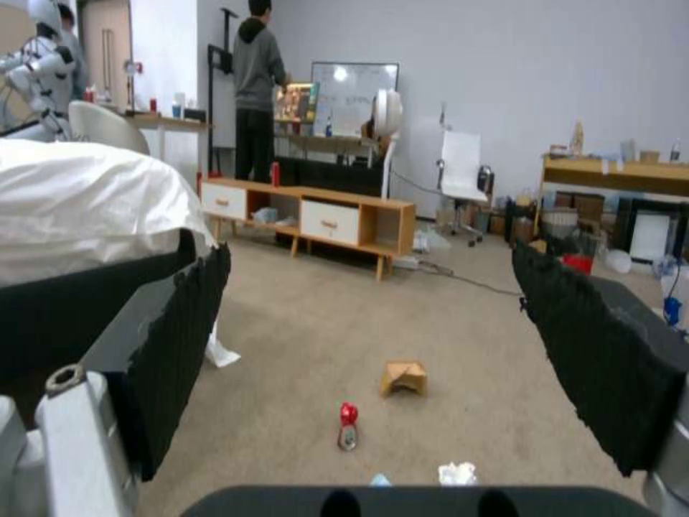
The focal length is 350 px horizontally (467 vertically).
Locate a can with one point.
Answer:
column 349, row 425
